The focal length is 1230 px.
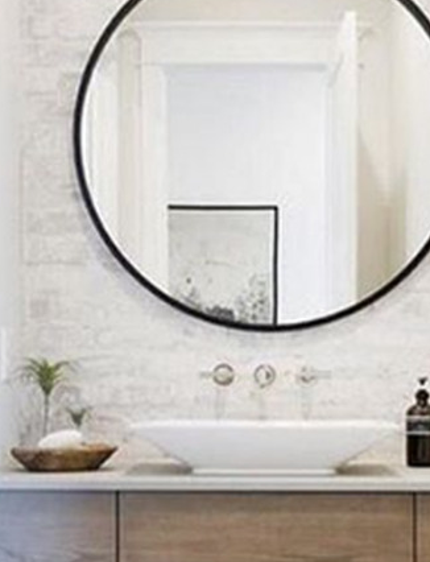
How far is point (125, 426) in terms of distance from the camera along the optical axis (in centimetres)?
306

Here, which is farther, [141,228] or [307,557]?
[141,228]

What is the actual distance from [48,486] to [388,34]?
144cm

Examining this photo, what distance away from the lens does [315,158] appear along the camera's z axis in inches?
122

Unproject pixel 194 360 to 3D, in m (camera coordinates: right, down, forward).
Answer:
(-0.05, 0.20, 3.07)

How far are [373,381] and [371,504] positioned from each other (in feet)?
2.20

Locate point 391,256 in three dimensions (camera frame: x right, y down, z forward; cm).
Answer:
(44, -6, 305)

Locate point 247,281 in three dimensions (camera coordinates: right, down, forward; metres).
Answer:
(0.08, 0.00, 3.07)

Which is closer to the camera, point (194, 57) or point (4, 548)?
point (4, 548)

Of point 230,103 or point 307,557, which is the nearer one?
point 307,557

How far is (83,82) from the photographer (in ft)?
10.2

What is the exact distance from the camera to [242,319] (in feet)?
10.1

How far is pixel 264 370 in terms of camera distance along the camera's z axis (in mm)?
3034

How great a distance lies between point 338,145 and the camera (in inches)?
122

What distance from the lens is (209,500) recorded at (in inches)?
95.5

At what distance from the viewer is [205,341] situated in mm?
3076

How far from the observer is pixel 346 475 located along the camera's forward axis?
2.55 meters

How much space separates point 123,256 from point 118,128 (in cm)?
32

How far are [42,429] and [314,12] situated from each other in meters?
1.25

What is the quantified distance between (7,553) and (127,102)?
122 centimetres

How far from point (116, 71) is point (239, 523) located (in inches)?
49.7
